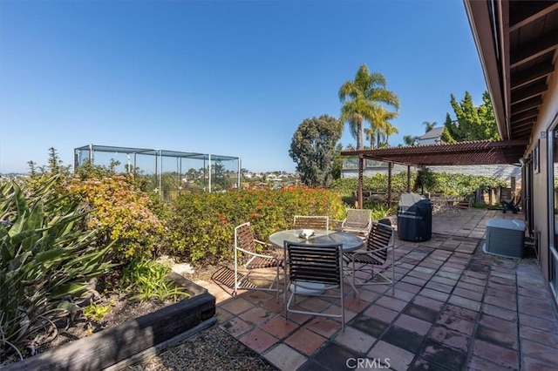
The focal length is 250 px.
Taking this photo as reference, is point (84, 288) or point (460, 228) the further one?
point (460, 228)

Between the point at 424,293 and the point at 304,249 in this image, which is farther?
the point at 424,293

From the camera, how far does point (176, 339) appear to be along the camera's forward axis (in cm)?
217

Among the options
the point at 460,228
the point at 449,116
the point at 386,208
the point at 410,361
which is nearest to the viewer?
the point at 410,361

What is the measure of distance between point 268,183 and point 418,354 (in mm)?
8019

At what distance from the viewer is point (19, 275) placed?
173 cm

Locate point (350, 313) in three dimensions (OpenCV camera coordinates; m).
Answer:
(0.76, 1.35, 2.63)

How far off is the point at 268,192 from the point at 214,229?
1866mm

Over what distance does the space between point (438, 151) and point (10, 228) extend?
842cm

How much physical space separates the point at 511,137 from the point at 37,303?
960cm

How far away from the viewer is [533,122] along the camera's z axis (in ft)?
18.1

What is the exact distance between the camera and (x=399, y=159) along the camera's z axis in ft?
33.6

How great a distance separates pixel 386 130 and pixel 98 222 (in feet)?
60.6

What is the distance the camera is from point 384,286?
334cm

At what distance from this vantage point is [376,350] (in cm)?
205

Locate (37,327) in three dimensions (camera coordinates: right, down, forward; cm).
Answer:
(-182, 107, 188)

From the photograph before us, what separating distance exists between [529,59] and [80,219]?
16.1 ft

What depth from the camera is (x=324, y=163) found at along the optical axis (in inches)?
747

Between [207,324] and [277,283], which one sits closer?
[207,324]

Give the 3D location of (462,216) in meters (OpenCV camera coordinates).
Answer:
(7.10, 1.20, 9.68)

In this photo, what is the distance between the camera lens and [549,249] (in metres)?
3.20

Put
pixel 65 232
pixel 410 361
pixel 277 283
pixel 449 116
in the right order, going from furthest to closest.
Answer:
pixel 449 116 > pixel 277 283 > pixel 65 232 > pixel 410 361

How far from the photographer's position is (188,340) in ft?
7.25
